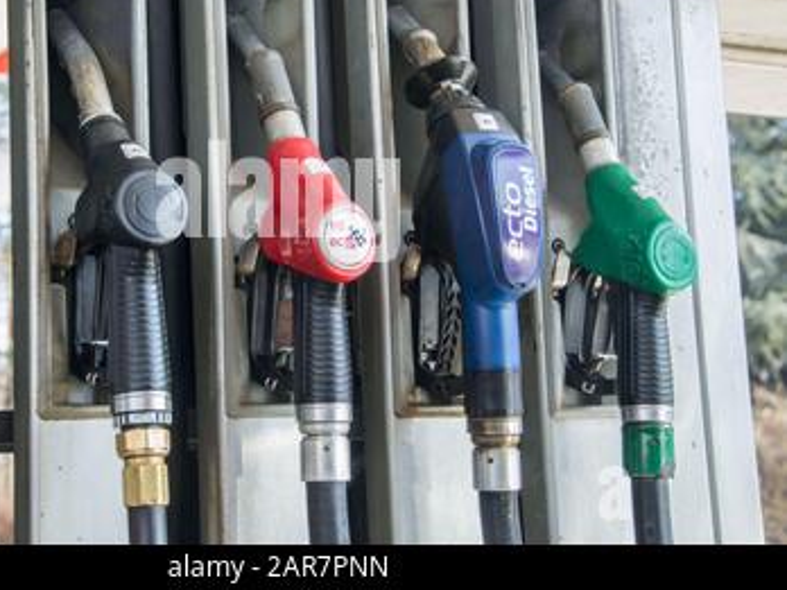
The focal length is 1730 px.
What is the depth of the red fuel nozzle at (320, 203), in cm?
132.0
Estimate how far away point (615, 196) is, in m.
1.469
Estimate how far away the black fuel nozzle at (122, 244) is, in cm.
125.9
